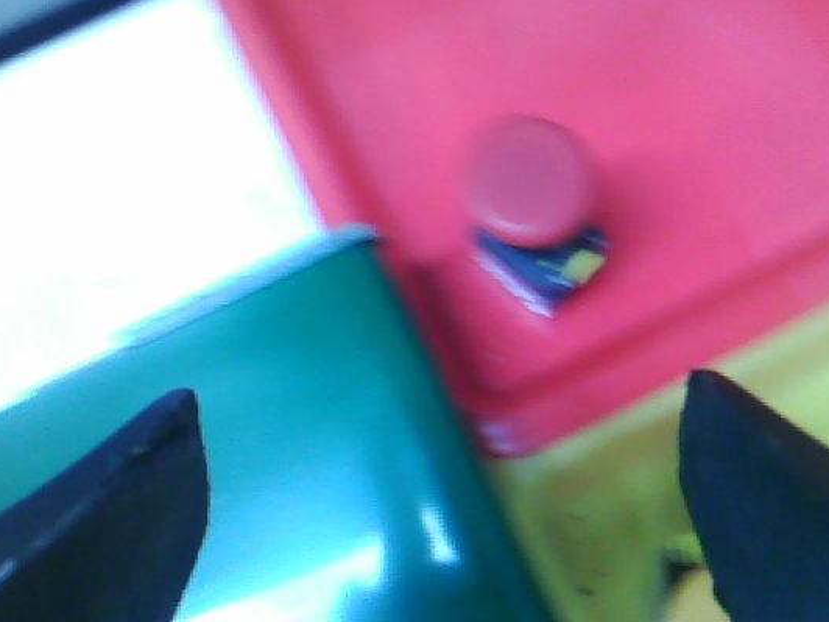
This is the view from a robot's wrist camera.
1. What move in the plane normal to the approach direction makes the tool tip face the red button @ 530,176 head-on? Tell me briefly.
Move the gripper 2.3 centimetres right and 0.9 centimetres up.
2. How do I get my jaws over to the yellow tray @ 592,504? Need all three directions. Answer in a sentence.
4.9 centimetres right, 10.6 centimetres down and 11.2 centimetres forward to get there.
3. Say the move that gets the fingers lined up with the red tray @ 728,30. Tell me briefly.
Jog 11.4 centimetres right and 3.7 centimetres up.
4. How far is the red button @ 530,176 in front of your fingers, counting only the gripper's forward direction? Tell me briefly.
Approximately 11.0 centimetres.
